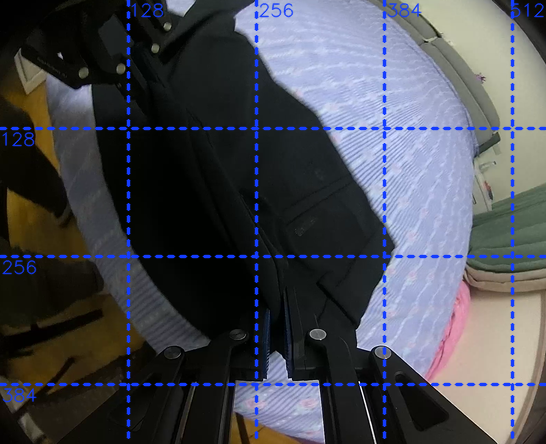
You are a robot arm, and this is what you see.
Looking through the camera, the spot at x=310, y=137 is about 0.25 m away.
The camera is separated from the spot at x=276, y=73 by 0.28 m.
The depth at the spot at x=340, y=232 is 0.23 m.
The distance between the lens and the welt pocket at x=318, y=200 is 0.23 m.
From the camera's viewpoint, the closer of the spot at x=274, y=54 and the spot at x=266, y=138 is the spot at x=266, y=138.
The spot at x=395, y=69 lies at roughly 0.56 m from the camera.
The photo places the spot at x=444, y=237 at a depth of 0.37 m.
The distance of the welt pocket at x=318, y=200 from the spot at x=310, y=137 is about 0.08 m.
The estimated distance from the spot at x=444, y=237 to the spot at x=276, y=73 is 0.47 m.
